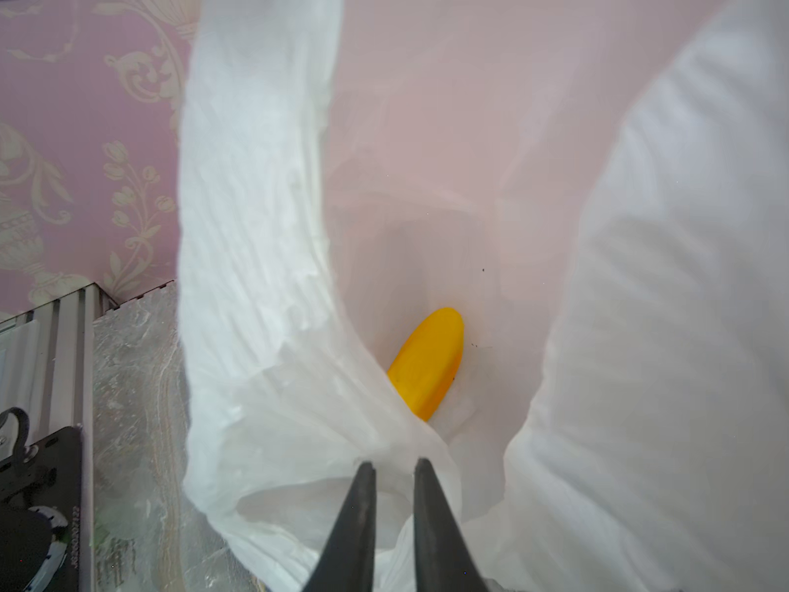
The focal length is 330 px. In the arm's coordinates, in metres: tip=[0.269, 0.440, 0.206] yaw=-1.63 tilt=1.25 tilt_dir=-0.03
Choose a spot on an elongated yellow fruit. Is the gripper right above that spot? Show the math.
Elongated yellow fruit: pixel (421, 373)
Spot straight below the gripper: (414, 578)
Offset right in the image ≈ 0.013 m
Offset up in the image ≈ 0.128 m
Image right, in the arm's axes = (cos(yaw), sin(yaw)) = (cos(-1.63), sin(-1.63)) = (-0.059, -0.998)
Image up, in the arm's axes = (-sin(yaw), cos(yaw)) = (0.998, -0.059)
Move = offset right × image right + offset up × image up = 0.013 × (-0.059, -0.998) + 0.128 × (0.998, -0.059) = (0.127, -0.021) m
Goal = tip + move = (0.269, 0.440) + (0.127, -0.021) = (0.396, 0.419) m
Length of the move = √(0.127² + (-0.021)²) = 0.129 m
Lined up (within 0.02 m)? 0.129 ≥ 0.02, so no
